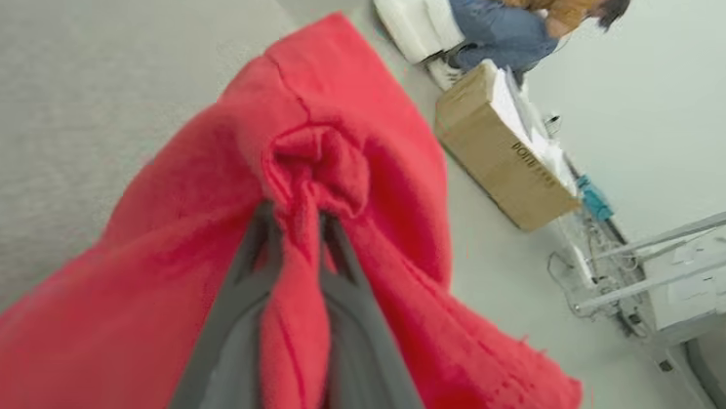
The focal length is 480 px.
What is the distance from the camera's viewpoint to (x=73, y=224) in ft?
0.681

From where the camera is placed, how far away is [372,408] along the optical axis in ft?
0.215

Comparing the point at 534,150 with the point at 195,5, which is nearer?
the point at 195,5

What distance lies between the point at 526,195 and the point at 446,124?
42.4cm

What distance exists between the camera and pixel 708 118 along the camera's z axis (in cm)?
340.3

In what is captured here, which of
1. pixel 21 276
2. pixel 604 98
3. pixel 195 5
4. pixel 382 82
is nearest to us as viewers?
pixel 382 82

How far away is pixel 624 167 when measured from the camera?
143.62 inches

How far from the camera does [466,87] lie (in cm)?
206.8

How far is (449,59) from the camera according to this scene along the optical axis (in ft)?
7.623

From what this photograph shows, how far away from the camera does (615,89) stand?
3.503 meters

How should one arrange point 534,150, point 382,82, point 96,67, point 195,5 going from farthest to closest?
1. point 534,150
2. point 195,5
3. point 96,67
4. point 382,82

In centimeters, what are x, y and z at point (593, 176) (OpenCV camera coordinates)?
(163.1, -20.9, 372.5)

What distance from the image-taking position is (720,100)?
3.348 meters

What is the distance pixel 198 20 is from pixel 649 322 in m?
2.923

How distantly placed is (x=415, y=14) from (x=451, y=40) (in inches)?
8.27

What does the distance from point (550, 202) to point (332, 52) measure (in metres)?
2.028

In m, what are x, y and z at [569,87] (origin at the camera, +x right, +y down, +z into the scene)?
(1.425, -0.825, 3.587)

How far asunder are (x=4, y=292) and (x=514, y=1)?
2.178 metres

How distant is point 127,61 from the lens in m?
0.292

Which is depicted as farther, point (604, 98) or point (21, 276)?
point (604, 98)

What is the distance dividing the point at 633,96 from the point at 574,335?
7.190 ft

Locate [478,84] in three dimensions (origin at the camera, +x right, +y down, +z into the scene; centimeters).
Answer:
(45.5, -48.4, 200.2)

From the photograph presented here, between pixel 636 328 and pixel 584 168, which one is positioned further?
pixel 584 168
